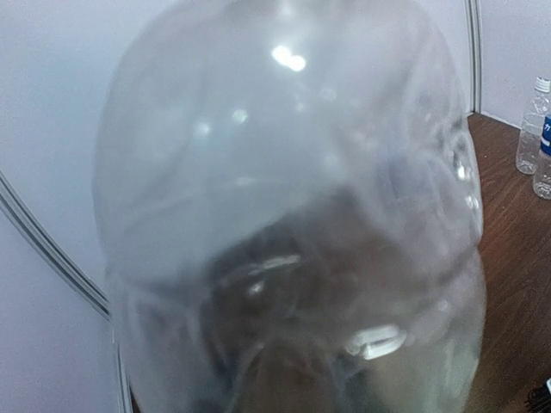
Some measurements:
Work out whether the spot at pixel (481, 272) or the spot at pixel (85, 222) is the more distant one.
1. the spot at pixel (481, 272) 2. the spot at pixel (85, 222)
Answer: 2
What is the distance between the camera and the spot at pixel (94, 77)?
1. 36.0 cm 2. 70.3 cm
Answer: 1
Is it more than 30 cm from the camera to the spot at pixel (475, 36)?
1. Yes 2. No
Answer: 1
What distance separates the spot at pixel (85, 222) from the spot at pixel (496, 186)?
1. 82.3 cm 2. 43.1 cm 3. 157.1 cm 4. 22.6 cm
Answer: 1
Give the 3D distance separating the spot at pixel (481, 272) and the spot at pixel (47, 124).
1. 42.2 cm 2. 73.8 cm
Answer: 2
